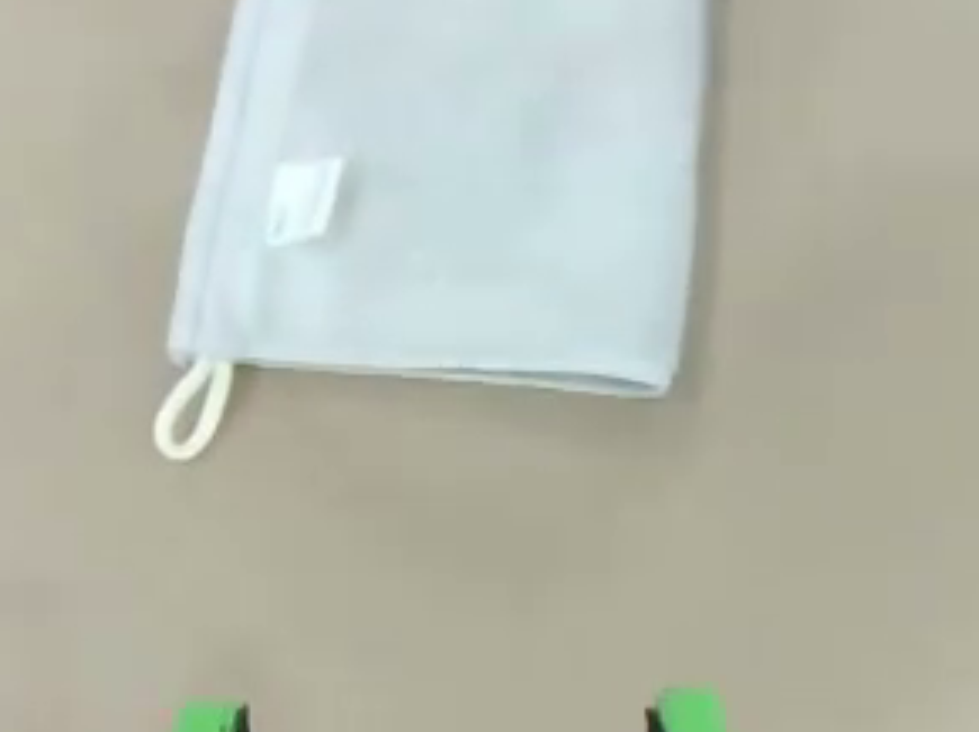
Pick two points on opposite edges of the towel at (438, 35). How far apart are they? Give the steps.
Physical span ≈ 17.6 cm
Edge pixels: (234, 22), (703, 54)
Apparent span = √((703 - 234)² + (54 - 22)²) = 470 px
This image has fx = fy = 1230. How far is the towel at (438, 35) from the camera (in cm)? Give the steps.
Depth = focal length · physical span / apparent span = 1230 · 17.6 / 470 = 46.1 cm
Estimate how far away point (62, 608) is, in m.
0.40
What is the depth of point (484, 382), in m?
0.41
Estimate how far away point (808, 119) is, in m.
0.42
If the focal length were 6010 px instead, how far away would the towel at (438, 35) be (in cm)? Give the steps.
Depth = focal length · physical span / apparent span = 6010 · 17.6 / 470 = 225.1 cm
